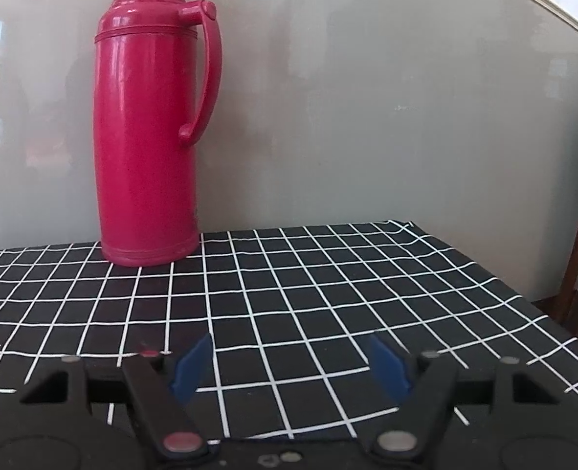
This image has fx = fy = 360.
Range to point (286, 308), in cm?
34.7 cm
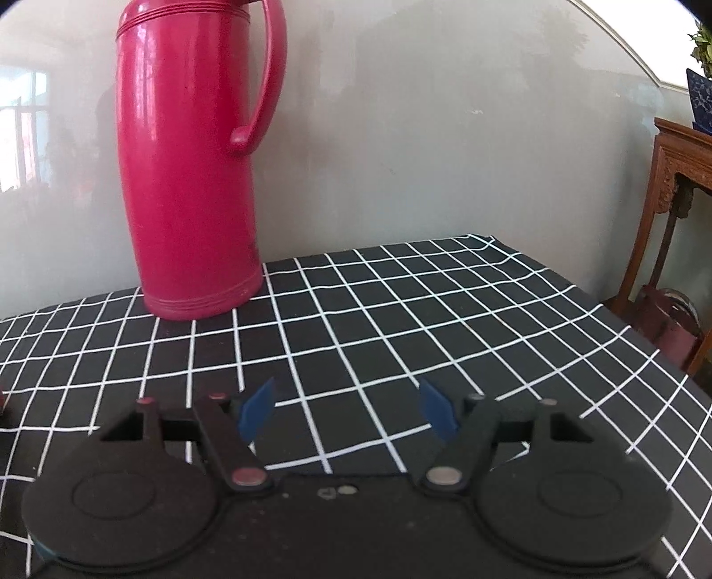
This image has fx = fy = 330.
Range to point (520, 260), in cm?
40.4 cm
